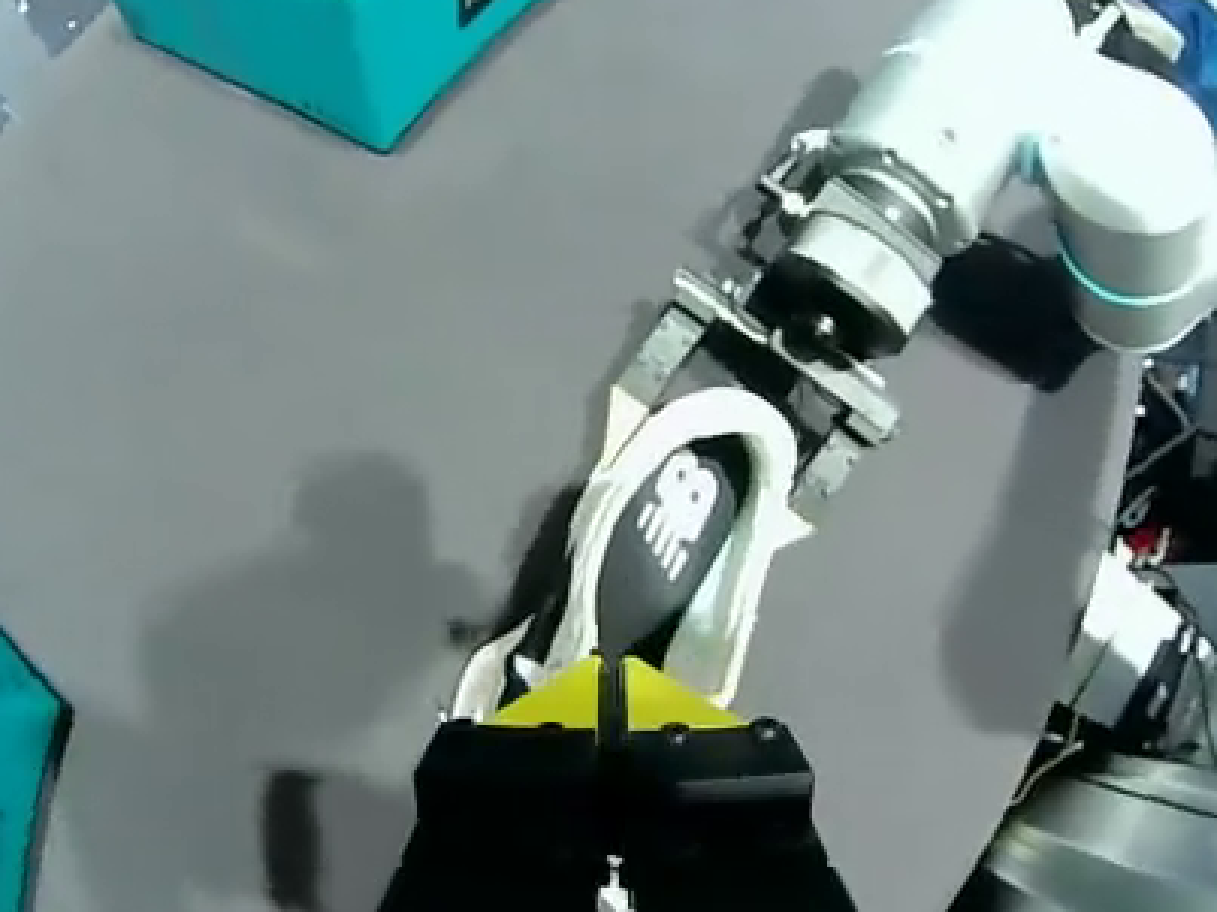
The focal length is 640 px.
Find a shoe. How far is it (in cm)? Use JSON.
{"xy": [680, 523], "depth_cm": 31.0}
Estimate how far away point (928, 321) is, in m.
0.412
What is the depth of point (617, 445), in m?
0.311
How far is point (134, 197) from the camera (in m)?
0.308
